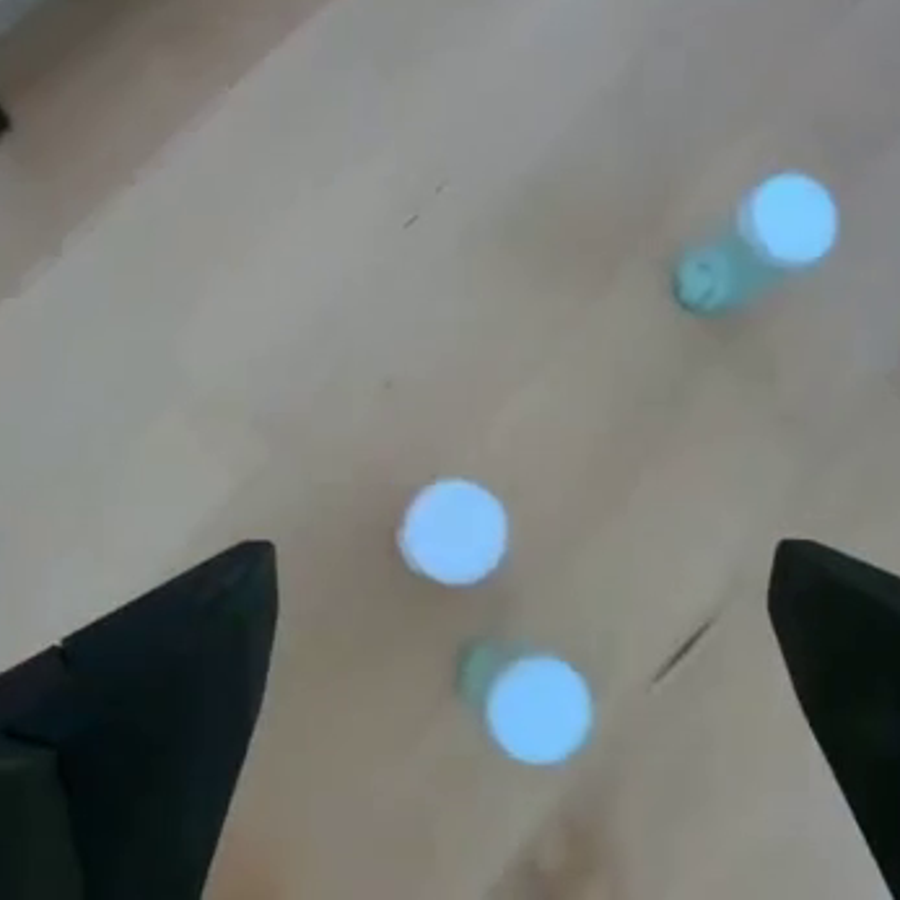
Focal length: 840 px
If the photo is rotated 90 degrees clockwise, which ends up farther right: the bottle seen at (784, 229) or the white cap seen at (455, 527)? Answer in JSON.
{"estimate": "the bottle"}
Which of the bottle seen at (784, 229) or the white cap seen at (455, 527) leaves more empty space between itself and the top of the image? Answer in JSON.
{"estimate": "the white cap"}
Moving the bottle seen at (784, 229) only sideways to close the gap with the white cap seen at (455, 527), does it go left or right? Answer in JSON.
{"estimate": "left"}
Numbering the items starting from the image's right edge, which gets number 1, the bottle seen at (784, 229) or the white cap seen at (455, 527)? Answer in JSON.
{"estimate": "the bottle"}
